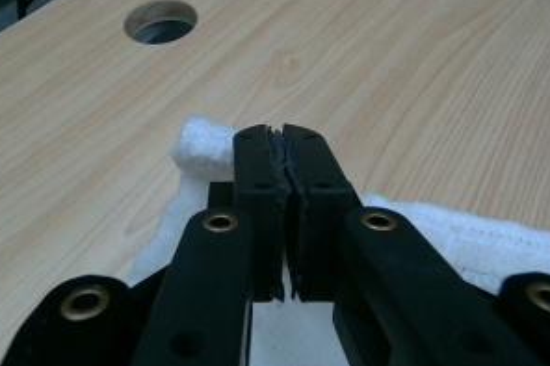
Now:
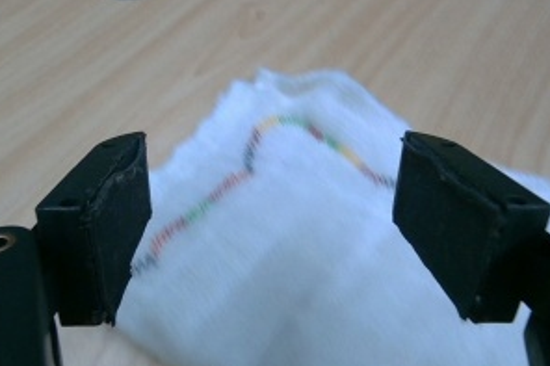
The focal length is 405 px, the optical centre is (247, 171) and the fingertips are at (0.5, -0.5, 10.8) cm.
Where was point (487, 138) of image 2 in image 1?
[545, 203]
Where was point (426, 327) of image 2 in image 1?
out of view
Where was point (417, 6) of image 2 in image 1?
[456, 54]
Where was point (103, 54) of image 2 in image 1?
[133, 106]
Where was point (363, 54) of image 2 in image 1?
[405, 107]
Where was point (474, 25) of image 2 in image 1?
[517, 75]
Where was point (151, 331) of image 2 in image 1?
out of view
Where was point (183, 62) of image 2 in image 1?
[218, 113]
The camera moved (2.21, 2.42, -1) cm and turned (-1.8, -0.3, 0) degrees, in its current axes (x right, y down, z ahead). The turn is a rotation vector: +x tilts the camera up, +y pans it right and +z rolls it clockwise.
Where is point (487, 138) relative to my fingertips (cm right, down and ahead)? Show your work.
Same point in image 1: (545, 203)
Lens distortion: small
Without the rotation = (545, 203) rotated by (1.8, 0.3, 0) degrees = (548, 190)
Parallax in x = 548 - 487 = 61 px
Pixels from centre = 548 - 247 = 301 px
Depth = (focal length * move right - pixels from centre * move ahead) / parallax = (405 * 2.21 - 301 * (-1)) / 61 = (895.05 - (-301)) / 61 = 1196.05 / 61 = 19.6 cm
Right of the camera = (x - centre x) * depth / focal length = (487 - 247) * 19.6 / 405 = 11.6 cm
Down from the camera = (y - centre y) * depth / focal length = (138 - 171) * 19.6 / 405 = -1.6 cm
From the fingertips = (right, down, depth) - fingertips = (11.6, -1.6, 19.6) - (0.5, -0.5, 10.8) = (11.1, -1.1, 8.8) cm
Between the fingers? no
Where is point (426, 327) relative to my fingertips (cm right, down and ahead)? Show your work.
Same point in image 1: out of view, so can't triangulate
Depth by eye ~ 14.6 cm
Right of the camera = (x - centre x) * depth / focal length = (426 - 247) * 14.6 / 405 = 6.5 cm
Down from the camera = (y - centre y) * depth / focal length = (327 - 171) * 14.6 / 405 = 5.6 cm
From the fingertips = (right, down, depth) - fingertips = (6.5, 5.6, 14.6) - (0.5, -0.5, 10.8) = (6.0, 6.1, 3.8) cm
Between the fingers? no
